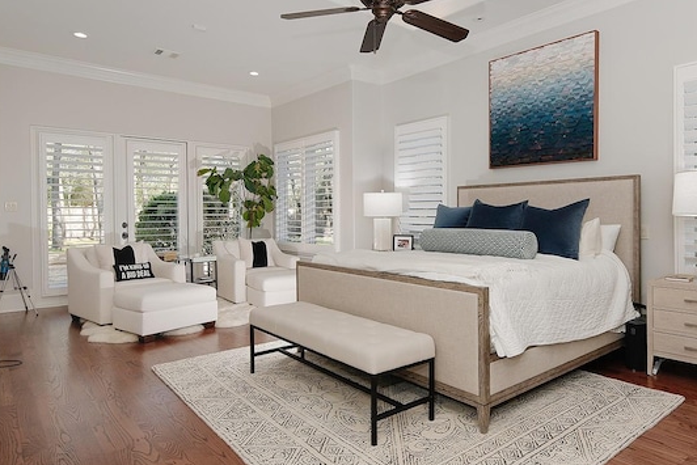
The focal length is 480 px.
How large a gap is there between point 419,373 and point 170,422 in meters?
1.41

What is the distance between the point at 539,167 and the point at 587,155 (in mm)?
485

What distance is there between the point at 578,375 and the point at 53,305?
19.3 feet

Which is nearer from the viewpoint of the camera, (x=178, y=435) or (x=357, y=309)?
(x=178, y=435)

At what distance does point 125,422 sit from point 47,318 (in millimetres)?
3367

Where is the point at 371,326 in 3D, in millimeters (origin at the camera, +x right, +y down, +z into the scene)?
(137, 553, 2789)

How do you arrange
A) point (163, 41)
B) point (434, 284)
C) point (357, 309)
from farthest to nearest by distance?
point (163, 41), point (357, 309), point (434, 284)

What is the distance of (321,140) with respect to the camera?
21.6 ft

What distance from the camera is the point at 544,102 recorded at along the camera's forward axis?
4304 mm

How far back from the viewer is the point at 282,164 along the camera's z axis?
7449mm

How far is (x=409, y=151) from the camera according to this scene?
5861 mm

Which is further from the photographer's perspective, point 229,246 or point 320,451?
point 229,246

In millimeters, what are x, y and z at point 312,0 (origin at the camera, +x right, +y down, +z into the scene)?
(-307, -2008, 4166)

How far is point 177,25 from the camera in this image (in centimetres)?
479

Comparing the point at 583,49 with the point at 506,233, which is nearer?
the point at 506,233

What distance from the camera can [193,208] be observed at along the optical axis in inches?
277

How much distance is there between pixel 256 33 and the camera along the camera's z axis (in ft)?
16.3

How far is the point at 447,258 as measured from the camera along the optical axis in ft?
10.4

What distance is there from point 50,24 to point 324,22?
267cm

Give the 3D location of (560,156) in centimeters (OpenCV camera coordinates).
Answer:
(191, -69, 422)

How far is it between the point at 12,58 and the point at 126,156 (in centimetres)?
156

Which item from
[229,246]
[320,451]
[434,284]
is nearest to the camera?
[320,451]

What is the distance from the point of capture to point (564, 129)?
4190mm
